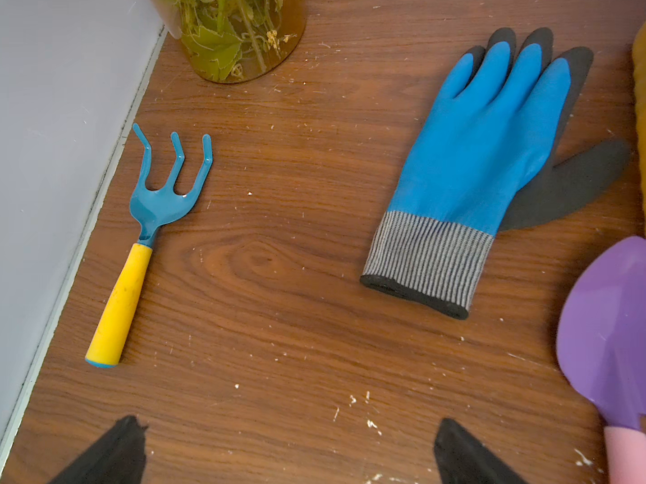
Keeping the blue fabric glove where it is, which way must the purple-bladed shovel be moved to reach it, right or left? left
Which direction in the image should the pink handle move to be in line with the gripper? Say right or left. left
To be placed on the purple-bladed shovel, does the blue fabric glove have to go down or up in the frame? down
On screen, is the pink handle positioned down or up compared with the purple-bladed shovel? down
